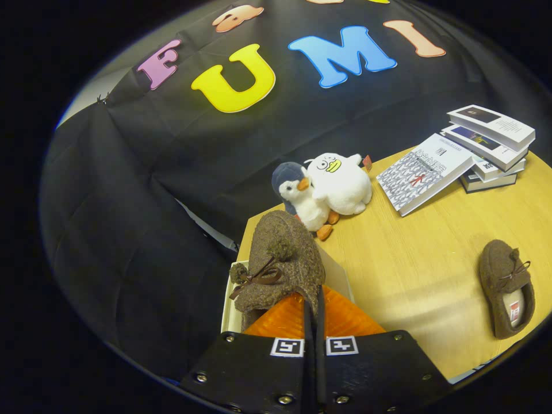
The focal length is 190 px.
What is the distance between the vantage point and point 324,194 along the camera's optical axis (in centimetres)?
44.2

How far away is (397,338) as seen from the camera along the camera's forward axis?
0.050 meters

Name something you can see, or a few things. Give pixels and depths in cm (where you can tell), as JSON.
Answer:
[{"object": "brown woolly shoe", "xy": [280, 264]}, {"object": "pale storage box", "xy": [230, 305], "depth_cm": 29.6}, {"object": "counter", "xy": [435, 270], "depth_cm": 23.7}]

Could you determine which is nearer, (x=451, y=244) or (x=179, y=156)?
(x=451, y=244)

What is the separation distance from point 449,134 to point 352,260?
482 mm

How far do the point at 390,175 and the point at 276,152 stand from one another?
0.451m

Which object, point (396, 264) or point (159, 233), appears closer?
point (396, 264)

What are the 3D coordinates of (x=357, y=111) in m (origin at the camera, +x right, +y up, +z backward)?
(0.279, 0.416, -0.568)

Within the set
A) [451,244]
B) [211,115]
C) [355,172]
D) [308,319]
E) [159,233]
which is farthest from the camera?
[159,233]

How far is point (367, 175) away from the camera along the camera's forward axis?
0.452 meters

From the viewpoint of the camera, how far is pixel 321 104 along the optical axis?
22.89 inches

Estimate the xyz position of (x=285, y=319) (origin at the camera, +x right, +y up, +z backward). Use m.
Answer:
(0.002, -0.075, -0.092)

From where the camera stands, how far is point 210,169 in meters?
0.807

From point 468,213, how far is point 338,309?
0.398m

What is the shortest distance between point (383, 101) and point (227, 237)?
3.647 ft

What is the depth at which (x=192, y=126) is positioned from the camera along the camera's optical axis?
26.70 inches

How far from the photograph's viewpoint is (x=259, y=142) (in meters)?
0.711

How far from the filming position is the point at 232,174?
81.2 cm
